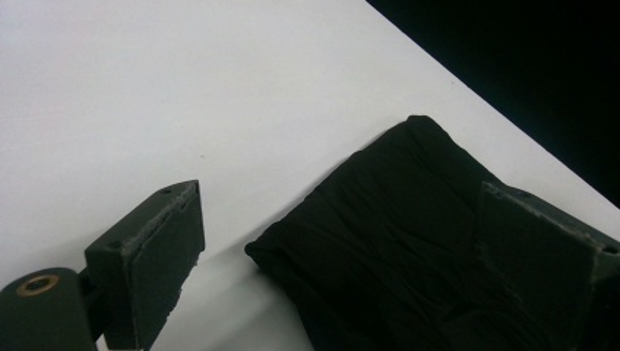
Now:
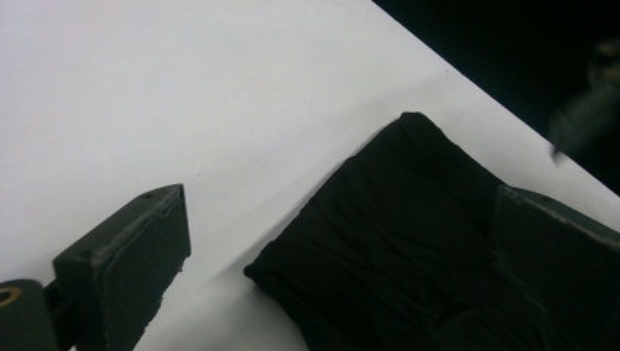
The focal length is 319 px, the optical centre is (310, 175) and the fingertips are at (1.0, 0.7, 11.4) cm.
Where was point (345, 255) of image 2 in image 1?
[351, 243]
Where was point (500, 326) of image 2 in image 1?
[509, 329]
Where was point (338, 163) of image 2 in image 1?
[345, 156]
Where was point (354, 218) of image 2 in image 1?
[361, 209]
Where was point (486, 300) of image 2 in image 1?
[494, 302]
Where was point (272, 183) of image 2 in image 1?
[278, 169]
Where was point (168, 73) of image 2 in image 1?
[176, 62]
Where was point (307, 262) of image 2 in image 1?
[312, 245]
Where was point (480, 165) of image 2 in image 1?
[483, 167]
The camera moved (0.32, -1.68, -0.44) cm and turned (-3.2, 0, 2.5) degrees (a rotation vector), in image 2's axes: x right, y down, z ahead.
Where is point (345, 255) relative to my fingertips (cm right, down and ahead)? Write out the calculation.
In image 1: (351, 243)
Lens distortion: small
Corrected for the turn = (351, 243) rotated by (3.2, 0, -2.5) degrees = (353, 223)
Disparity in y = 223 - 255 = -32 px
Pixels from centre = 223 - 175 = 48 px
Depth = (focal length · move down - pixels from centre · move ahead) / disparity = (319 · (-1.68) - 48 · (-0.44)) / (-32) = (-535.92 - (-21.12)) / (-32) = -514.8 / (-32) = 16.1 cm
Right of the camera = (x - centre x) · depth / focal length = (345 - 310) · 16.1 / 319 = 1.8 cm
Down from the camera = (y - centre y) · depth / focal length = (255 - 175) · 16.1 / 319 = 4.0 cm
Offset = (right, down, depth) - fingertips = (1.8, 4.0, 16.1) - (1.0, 0.7, 11.4) = (0.8, 3.3, 4.7) cm
Between the fingers? no
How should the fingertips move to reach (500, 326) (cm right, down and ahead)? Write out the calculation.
In image 1: (509, 329)
Lens distortion: small
Corrected for the turn = (509, 329) rotated by (3.2, 0, -2.5) degrees = (510, 299)
Disparity in y = 299 - 326 = -27 px
Pixels from centre = 299 - 175 = 124 px
Depth = (focal length · move down - pixels from centre · move ahead) / disparity = (319 · (-1.68) - 124 · (-0.44)) / (-27) = (-535.92 - (-54.56)) / (-27) = -481.36 / (-27) = 17.8 cm
Right of the camera ≈ 10.8 cm
Down from the camera ≈ 8.5 cm
Offset = (right, down, depth) - fingertips = (10.8, 8.5, 17.8) - (1.0, 0.7, 11.4) = (9.8, 7.8, 6.4) cm
Between the fingers? no
